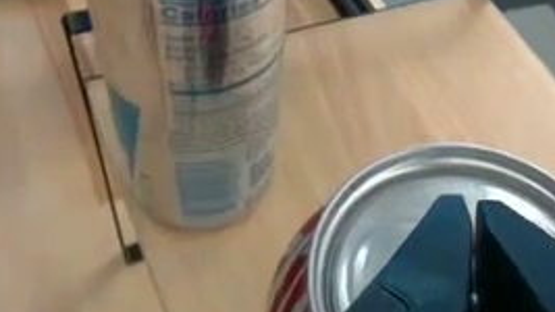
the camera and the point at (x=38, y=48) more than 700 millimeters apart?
nope
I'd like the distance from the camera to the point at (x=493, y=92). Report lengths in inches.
12 inches
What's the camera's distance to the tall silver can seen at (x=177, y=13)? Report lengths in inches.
7 inches
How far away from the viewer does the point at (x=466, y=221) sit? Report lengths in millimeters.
93 millimeters
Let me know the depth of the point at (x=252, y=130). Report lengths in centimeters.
21 centimeters
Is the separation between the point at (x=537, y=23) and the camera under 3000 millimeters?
yep
